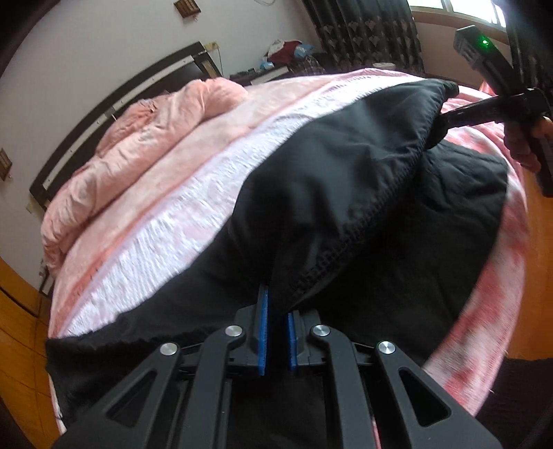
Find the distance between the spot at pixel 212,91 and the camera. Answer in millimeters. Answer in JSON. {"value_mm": 805}
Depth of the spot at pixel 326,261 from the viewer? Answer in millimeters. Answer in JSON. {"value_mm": 97}
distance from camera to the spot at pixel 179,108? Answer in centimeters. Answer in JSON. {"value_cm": 76.4}
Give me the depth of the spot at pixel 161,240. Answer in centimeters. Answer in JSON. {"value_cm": 36.8}
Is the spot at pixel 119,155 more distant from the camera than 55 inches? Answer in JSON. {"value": false}
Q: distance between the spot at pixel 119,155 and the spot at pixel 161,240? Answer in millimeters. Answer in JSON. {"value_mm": 676}
